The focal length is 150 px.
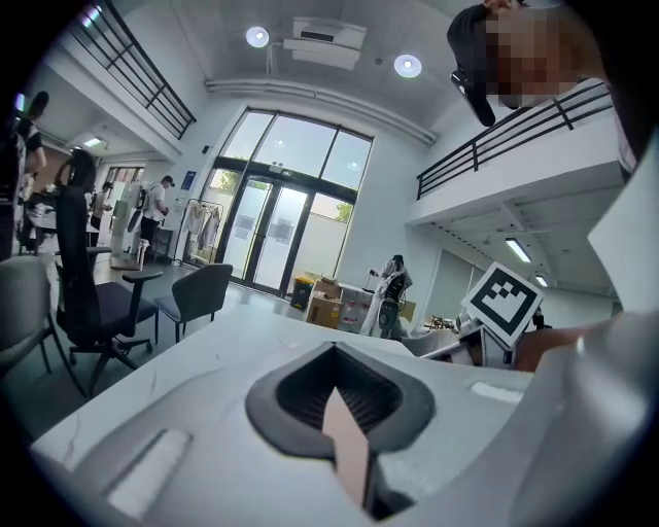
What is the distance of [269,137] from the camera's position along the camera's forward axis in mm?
2826

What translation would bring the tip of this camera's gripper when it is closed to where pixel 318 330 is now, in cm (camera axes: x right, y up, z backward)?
(-5.5, -18.3, -43.3)

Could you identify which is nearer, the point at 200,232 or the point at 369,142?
the point at 200,232

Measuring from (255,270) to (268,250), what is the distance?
0.461 meters

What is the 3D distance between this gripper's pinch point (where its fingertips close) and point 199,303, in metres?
1.045

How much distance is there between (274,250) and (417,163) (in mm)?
3779

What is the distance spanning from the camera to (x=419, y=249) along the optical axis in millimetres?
3119

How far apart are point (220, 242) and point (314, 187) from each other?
2.209m

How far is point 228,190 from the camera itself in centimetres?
276.3

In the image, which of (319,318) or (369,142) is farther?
(369,142)

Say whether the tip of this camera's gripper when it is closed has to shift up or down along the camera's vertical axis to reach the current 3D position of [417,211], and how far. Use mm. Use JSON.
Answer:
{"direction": "up", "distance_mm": 1103}

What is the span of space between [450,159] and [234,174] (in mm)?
4352

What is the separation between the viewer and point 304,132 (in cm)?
292.2

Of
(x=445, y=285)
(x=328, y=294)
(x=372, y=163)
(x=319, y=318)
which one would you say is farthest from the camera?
(x=445, y=285)

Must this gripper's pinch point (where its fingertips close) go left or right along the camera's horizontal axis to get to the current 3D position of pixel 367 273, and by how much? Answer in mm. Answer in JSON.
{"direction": "right", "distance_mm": 682}

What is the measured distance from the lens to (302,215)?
3.006m

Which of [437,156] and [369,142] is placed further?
[369,142]

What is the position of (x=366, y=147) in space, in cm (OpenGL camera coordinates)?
(80.4, 278.6, -310.3)

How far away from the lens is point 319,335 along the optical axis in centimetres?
51.6

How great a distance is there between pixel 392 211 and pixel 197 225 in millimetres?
3902

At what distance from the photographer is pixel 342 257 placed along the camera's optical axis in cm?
294.4

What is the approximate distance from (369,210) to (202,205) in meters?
3.291

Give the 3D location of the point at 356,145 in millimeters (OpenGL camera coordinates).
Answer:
(582, 2810, -3078)

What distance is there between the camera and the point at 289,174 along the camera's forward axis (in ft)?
9.507

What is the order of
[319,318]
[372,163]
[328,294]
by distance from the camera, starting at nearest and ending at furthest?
[319,318] < [328,294] < [372,163]

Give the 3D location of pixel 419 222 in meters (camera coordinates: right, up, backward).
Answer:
(1.702, 0.842, -2.738)

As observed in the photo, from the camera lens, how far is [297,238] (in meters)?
3.007
